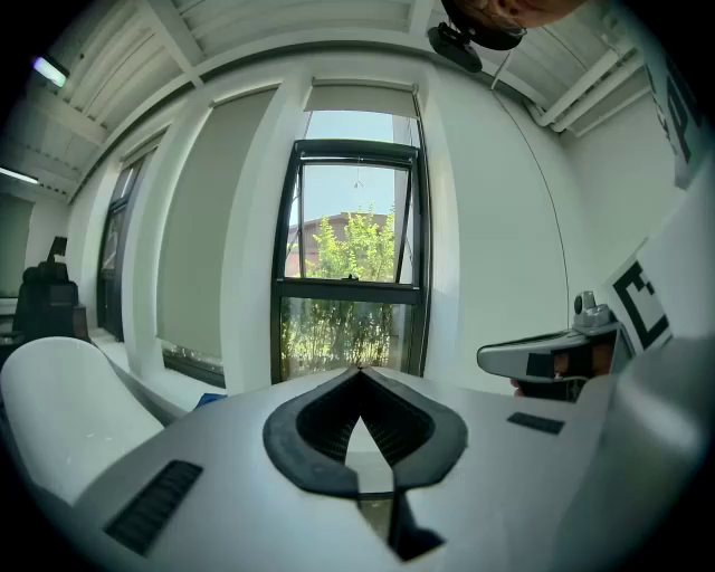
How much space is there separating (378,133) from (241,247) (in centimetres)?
118.4

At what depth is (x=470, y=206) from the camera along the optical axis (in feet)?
1.799

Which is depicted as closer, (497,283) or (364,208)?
(497,283)

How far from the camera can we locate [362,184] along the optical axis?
37.27 inches

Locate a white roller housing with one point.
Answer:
(360, 84)

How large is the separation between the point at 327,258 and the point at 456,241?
0.666 m

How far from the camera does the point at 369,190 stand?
3.119 ft

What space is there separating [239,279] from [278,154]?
631 mm

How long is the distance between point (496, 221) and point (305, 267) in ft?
3.117

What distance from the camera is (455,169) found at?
563 millimetres

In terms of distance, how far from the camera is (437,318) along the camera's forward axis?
2.337 ft

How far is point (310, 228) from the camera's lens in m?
0.954

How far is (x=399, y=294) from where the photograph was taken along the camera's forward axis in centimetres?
83.3

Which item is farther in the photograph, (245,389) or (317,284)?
(317,284)

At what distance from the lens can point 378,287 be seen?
0.827 m

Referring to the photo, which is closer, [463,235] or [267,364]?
[463,235]

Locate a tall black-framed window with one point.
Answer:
[353, 258]

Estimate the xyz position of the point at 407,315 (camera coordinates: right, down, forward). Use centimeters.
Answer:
(27.7, 17.1, 93.7)

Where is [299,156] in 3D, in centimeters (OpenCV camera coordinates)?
(-34.3, -75.4, 81.8)
